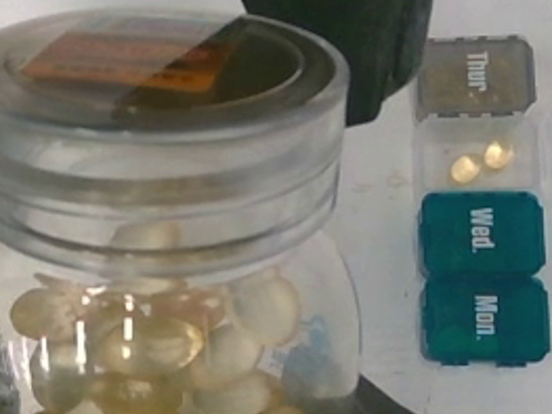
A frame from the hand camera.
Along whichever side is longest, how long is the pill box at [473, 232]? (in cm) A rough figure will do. 4 cm
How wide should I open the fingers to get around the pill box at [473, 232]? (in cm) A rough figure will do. 3 cm
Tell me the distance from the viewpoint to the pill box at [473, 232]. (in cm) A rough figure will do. 27 cm
